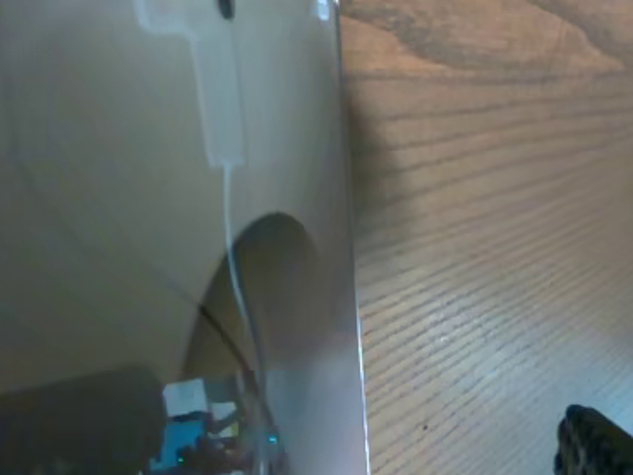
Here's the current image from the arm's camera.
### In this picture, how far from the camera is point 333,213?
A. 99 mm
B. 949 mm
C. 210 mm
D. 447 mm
A

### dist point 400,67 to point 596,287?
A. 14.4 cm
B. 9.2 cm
A

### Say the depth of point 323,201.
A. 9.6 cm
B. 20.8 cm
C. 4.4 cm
A

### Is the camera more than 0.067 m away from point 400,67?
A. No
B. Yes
B

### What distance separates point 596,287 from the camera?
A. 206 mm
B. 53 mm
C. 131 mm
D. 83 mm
A

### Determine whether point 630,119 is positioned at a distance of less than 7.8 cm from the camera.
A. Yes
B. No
B

